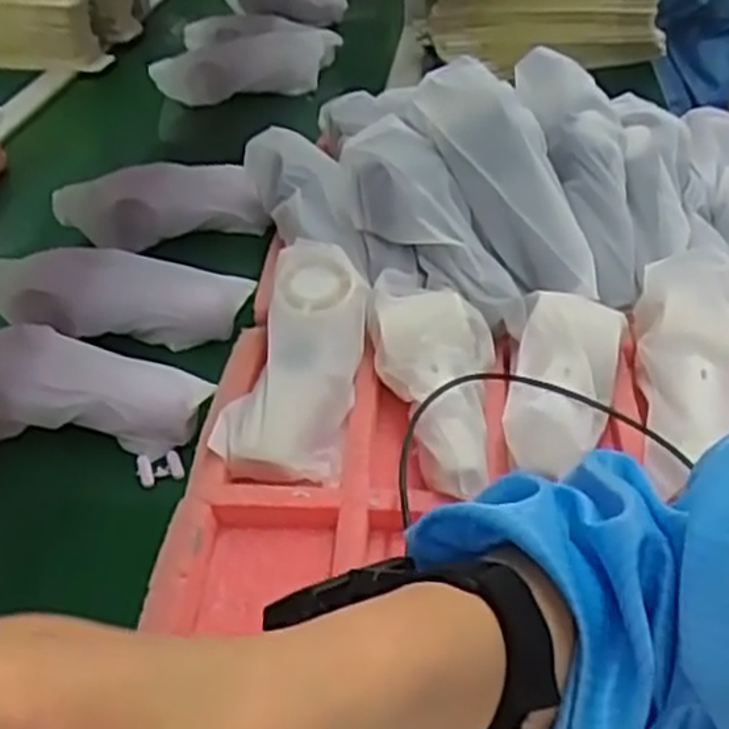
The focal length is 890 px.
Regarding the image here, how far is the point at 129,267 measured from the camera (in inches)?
25.24

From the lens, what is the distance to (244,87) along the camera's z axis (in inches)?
40.47

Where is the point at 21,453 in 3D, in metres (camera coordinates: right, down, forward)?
(-0.222, 0.057, 0.586)

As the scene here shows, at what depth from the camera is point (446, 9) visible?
1013 millimetres

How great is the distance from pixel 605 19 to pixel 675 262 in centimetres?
58.1

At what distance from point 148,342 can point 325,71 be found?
57.6 centimetres

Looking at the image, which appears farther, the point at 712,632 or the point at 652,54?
the point at 652,54

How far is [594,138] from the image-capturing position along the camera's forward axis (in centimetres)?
61.8

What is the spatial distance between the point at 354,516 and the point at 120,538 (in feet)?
0.735

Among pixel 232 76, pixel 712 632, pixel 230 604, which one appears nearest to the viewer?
pixel 712 632

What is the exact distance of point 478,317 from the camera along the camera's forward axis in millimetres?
563

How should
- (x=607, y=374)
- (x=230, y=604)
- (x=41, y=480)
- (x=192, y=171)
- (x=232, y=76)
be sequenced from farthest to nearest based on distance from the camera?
(x=232, y=76) > (x=192, y=171) > (x=41, y=480) > (x=607, y=374) > (x=230, y=604)

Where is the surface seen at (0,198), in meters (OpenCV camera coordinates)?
(-0.369, -0.169, 0.909)

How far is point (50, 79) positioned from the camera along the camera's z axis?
3.422 feet

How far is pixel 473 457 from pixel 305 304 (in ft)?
0.488

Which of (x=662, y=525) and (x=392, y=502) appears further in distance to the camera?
(x=392, y=502)

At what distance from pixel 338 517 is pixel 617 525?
18.3cm

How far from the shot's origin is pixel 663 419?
20.23 inches

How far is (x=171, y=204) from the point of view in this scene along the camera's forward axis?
29.55 inches

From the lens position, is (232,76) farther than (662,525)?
Yes

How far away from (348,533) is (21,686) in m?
0.293

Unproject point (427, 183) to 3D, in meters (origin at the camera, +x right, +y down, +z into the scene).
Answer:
(0.043, -0.124, 0.604)

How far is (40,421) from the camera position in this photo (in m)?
0.566
